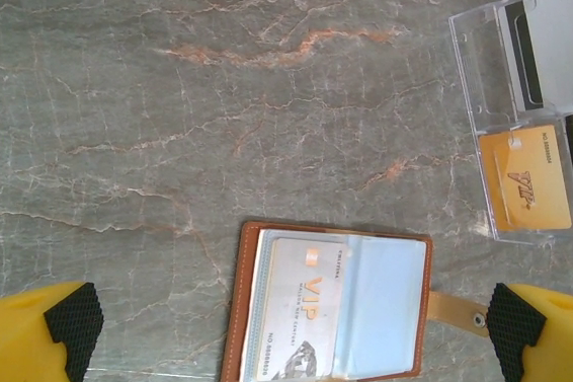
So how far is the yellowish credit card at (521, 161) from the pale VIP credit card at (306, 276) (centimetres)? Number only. 20.6
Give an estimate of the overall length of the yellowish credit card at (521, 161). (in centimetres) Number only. 8.5
